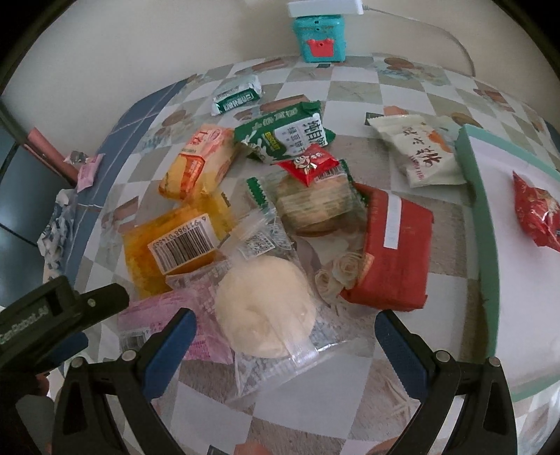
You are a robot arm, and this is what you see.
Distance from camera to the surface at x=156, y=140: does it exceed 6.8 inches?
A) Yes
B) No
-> A
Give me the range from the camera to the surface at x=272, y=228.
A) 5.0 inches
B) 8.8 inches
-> A
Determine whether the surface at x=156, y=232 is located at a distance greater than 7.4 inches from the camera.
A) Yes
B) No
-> B
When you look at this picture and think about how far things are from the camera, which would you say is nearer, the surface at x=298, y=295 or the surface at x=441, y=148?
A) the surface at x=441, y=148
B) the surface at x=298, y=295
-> B
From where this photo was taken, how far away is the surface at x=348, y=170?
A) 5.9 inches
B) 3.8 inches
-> A
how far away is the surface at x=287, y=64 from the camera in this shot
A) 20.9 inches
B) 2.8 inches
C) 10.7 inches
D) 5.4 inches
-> C
